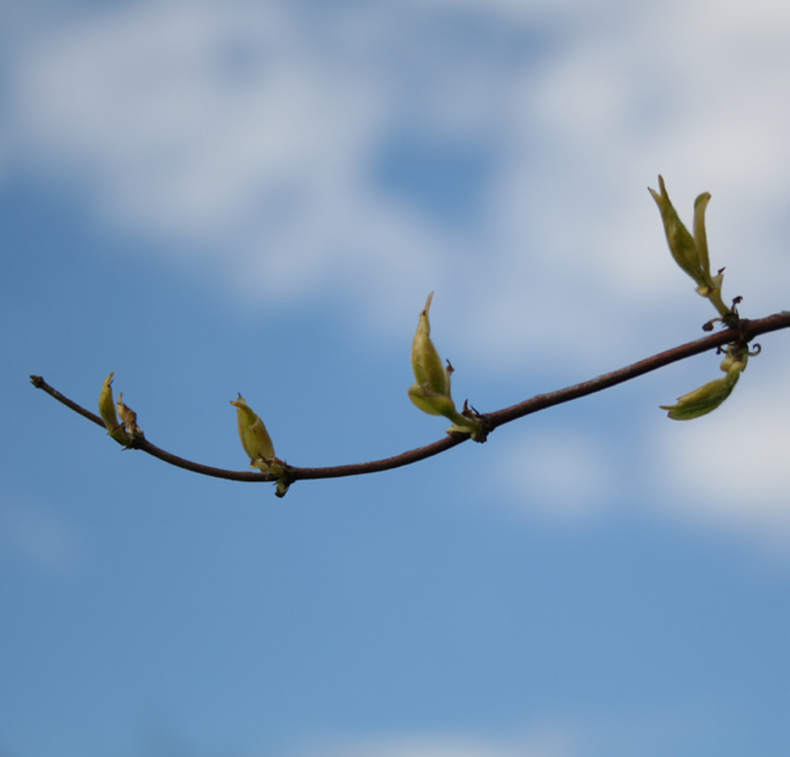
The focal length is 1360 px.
1. How big is the yellow-green bud seen at (434, 380) along its longest side? Tell me briefly.
around 0.024 metres
2. will need to grip the yellow-green bud seen at (434, 380), how wide is it
Tell me briefly.
The yellow-green bud seen at (434, 380): about 0.008 metres.
3. Looking at this photo, what's the depth of the yellow-green bud seen at (434, 380)? Tell me briefly.
Close to 0.237 metres.
